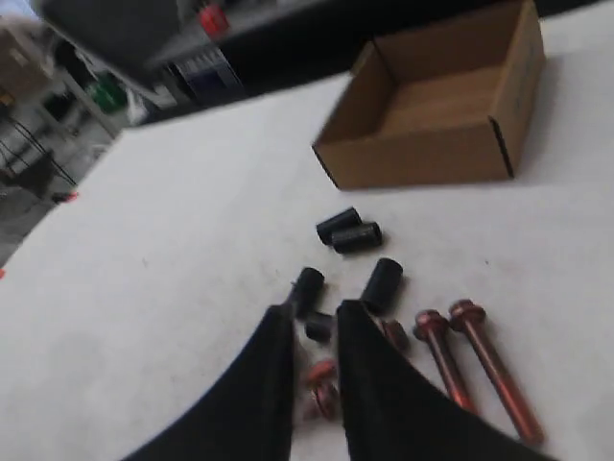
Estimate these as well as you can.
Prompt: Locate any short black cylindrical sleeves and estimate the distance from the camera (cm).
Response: (350, 233), 33.5 centimetres

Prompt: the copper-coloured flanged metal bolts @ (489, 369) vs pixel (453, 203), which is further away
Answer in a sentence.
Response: In this photo, of the copper-coloured flanged metal bolts @ (489, 369) and pixel (453, 203), the more distant one is pixel (453, 203).

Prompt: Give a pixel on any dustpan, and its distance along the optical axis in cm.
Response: This photo doesn't show any dustpan.

